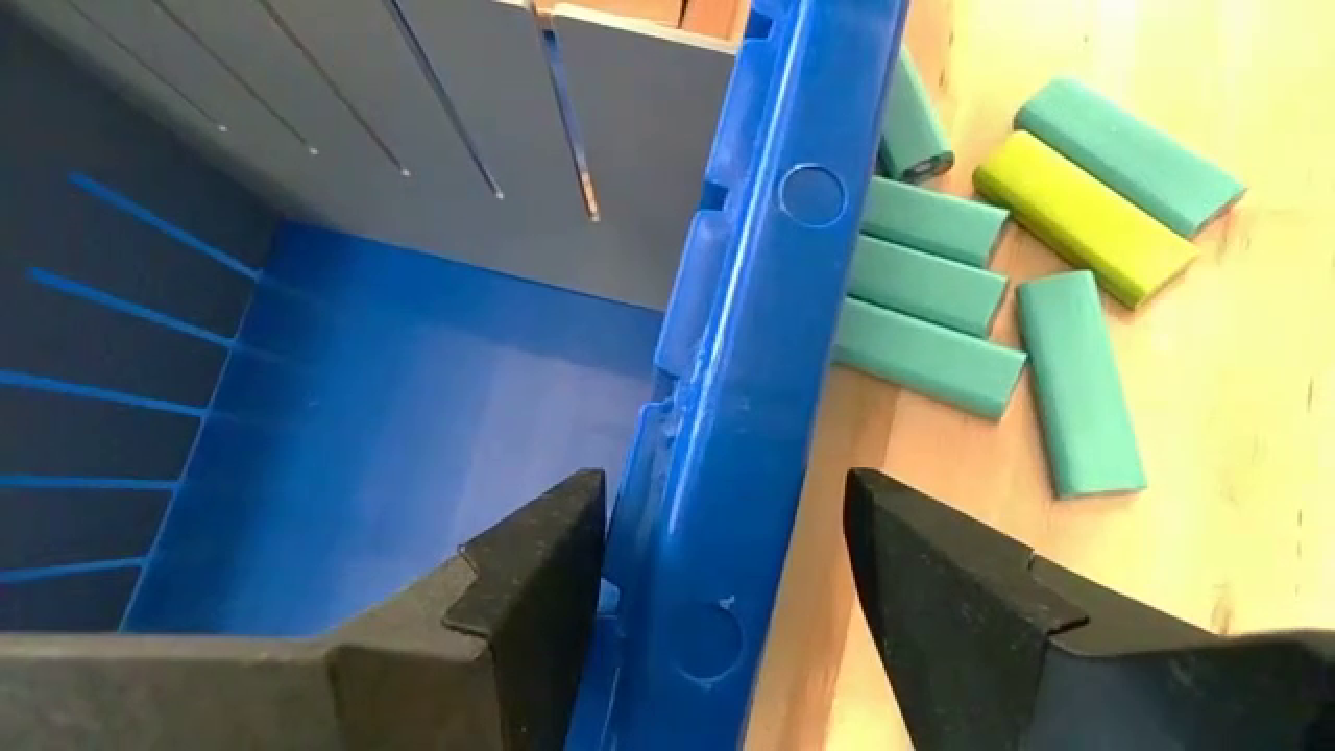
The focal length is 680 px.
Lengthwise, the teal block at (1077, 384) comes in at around seventy-four millimetres.
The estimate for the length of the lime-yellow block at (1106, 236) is seventy-three millimetres.
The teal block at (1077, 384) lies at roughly two hundred twenty-four millimetres from the camera.
